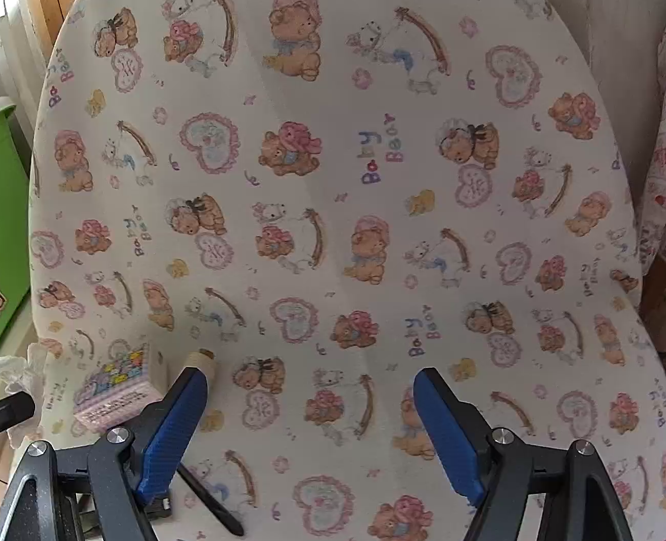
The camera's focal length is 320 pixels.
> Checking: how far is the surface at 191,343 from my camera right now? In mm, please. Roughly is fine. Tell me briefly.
Its depth is about 227 mm.
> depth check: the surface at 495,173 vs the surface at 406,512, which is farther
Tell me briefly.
The surface at 495,173 is further away.
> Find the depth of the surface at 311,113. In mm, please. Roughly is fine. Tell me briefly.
It's roughly 144 mm from the lens.
